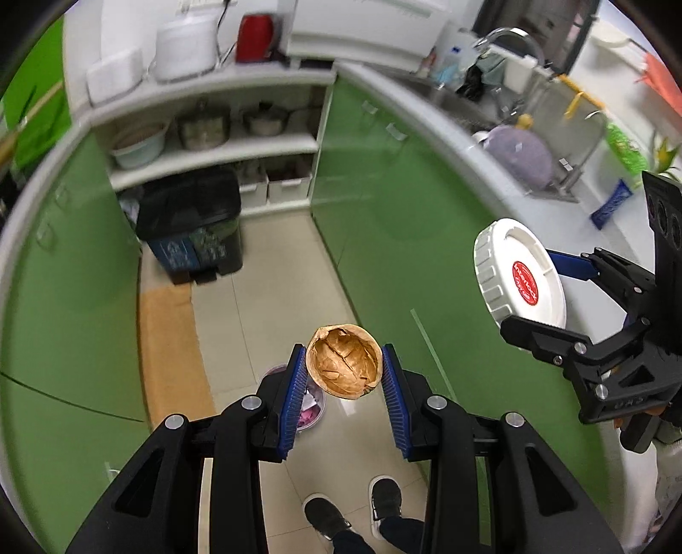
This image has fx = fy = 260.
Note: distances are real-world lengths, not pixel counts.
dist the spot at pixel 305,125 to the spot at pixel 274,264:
69.5 cm
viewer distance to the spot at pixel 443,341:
58.3 cm
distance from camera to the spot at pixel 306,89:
95.8 cm
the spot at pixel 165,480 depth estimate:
3.9 cm
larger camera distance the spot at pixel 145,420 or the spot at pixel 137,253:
the spot at pixel 137,253
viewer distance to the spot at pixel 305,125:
108.9 cm
